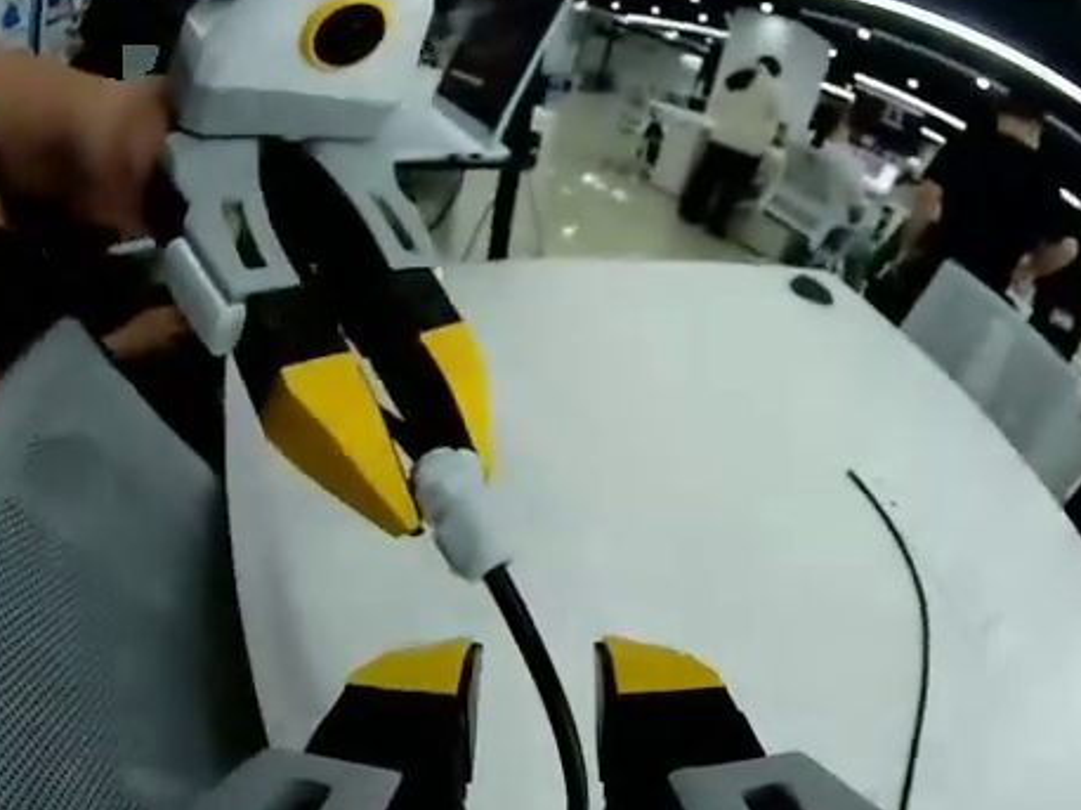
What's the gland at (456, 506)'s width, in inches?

0.7 inches

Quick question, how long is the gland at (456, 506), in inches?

1.3 inches

